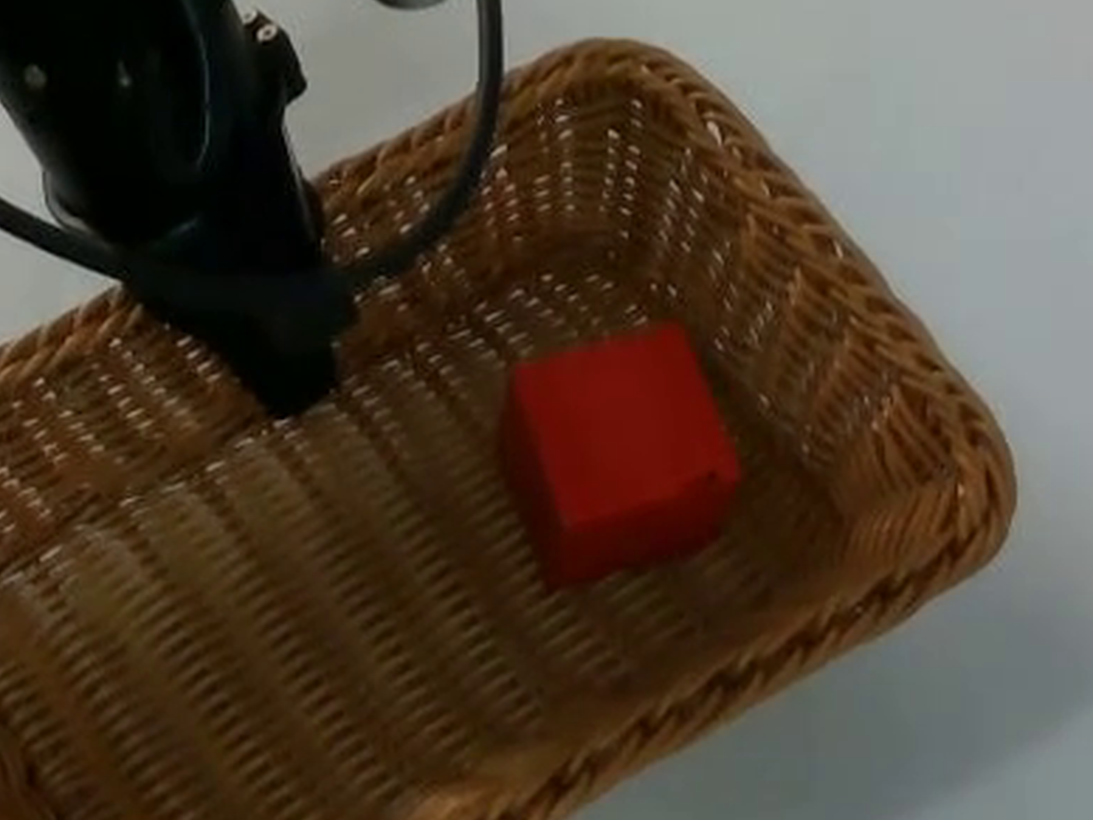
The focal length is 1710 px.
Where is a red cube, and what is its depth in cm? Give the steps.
Pixel: (618, 449)
Edge pixels: (587, 344), (650, 564)
Size in the image = √((650 - 587)² + (564 - 344)²) = 229 px
True size ≈ 6.7 cm
Distance = focal length × true size / size in the image = 1710 × 6.7 / 229 = 50.0 cm
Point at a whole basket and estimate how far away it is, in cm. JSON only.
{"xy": [198, 683], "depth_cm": 49.4}
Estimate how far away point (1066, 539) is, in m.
0.527
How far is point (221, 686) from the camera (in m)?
0.493
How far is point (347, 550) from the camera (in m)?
0.510
